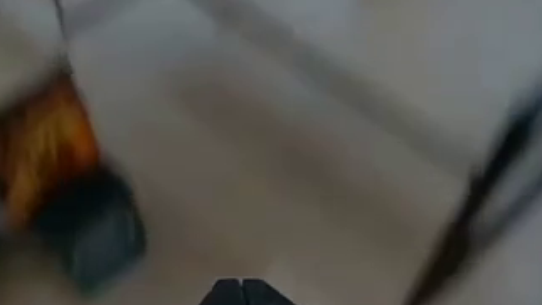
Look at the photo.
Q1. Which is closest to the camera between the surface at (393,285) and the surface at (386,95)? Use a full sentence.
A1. Between the surface at (386,95) and the surface at (393,285), the nearer to the camera turns out to be the surface at (386,95).

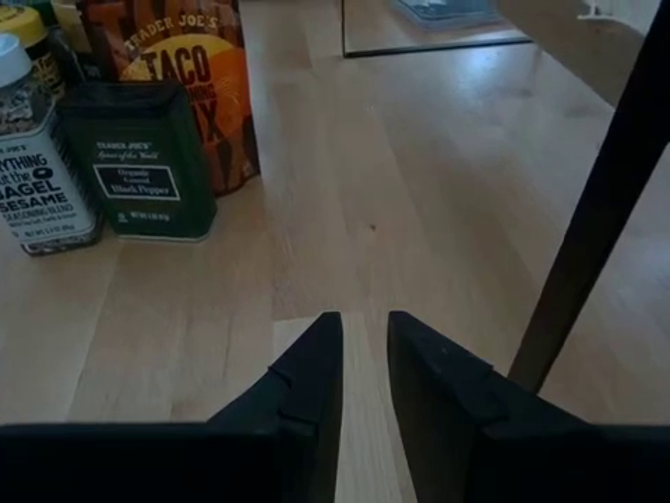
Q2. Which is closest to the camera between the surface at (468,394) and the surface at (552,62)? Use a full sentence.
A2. Between the surface at (552,62) and the surface at (468,394), the nearer to the camera turns out to be the surface at (468,394).

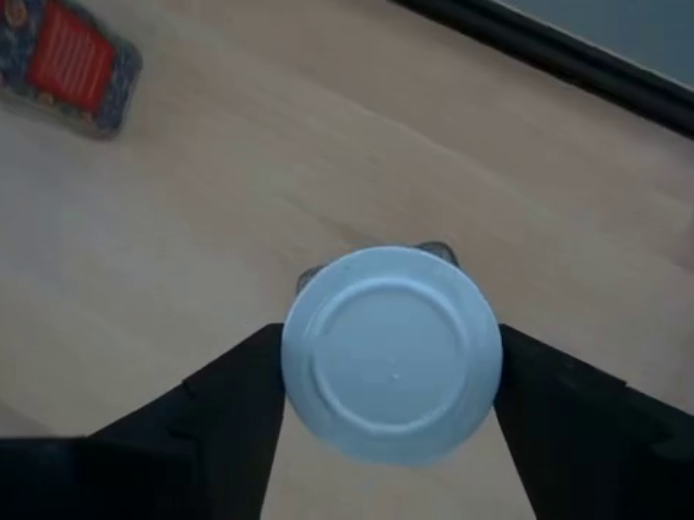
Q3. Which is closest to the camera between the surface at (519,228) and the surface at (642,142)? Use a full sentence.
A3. Between the surface at (642,142) and the surface at (519,228), the nearer to the camera turns out to be the surface at (519,228).

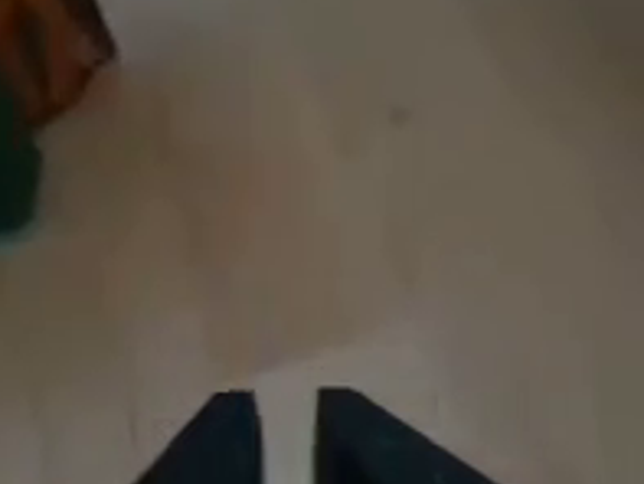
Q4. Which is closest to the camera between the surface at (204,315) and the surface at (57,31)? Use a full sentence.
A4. Between the surface at (57,31) and the surface at (204,315), the nearer to the camera turns out to be the surface at (204,315).

